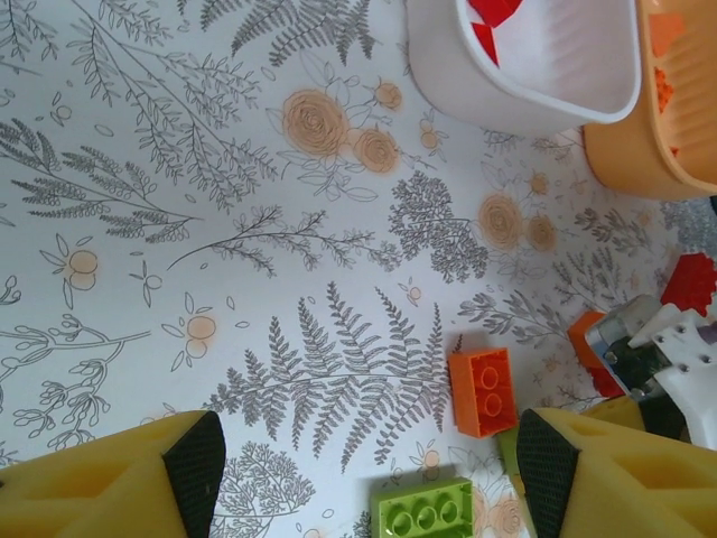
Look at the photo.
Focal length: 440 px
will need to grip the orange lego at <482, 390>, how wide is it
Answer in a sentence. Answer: The width across the orange lego at <482, 390> works out to 3.7 cm.
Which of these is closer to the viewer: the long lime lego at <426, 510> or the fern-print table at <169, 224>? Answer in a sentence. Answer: Between the fern-print table and the long lime lego at <426, 510>, the nearer to the camera turns out to be the fern-print table.
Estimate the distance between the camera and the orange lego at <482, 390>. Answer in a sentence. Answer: The distance from the camera to the orange lego at <482, 390> comes out to 26.0 cm.
